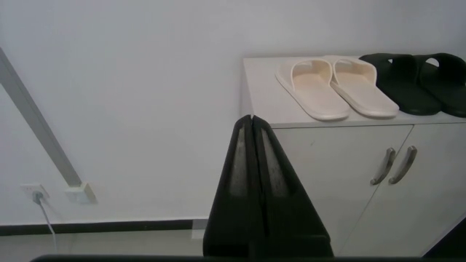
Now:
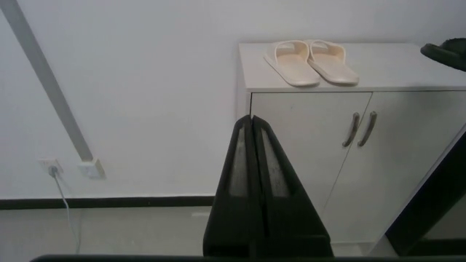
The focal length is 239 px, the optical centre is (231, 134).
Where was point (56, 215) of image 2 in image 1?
[43, 241]
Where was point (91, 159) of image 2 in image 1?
[79, 184]
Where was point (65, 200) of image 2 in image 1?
[51, 226]
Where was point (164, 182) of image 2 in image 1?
[162, 206]
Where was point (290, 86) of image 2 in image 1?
[313, 119]
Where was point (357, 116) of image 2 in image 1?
[392, 151]
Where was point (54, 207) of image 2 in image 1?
[41, 233]
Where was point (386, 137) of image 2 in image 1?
[424, 173]
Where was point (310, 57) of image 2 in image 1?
[333, 79]
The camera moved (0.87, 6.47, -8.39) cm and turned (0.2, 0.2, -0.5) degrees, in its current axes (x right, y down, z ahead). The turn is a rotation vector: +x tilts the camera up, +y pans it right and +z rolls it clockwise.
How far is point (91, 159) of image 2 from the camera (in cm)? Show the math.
Match in image 1: (79, 184)
Lens distortion: small
Corrected for the turn = (79, 184) rotated by (-0.2, -0.2, 0.5) degrees = (77, 184)
Parallax in y = 184 − 159 = 25 px
Pixels from centre = 184 − 134 = 50 px
Depth = (focal length × move down − pixels from centre × move ahead) / parallax = (239 × 6.47 − 50 × (-8.39)) / 25 = (1546.33 − (-419.5)) / 25 = 1965.83 / 25 = 78.6 cm
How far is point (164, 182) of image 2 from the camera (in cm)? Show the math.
Match in image 1: (162, 206)
Lens distortion: small
Corrected for the turn = (162, 206) rotated by (-0.2, -0.2, 0.5) degrees = (160, 206)
Parallax in y = 206 − 182 = 24 px
Pixels from centre = 206 − 134 = 72 px
Depth = (focal length × move down − pixels from centre × move ahead) / parallax = (239 × 6.47 − 72 × (-8.39)) / 24 = (1546.33 − (-604.08)) / 24 = 2150.41 / 24 = 89.6 cm
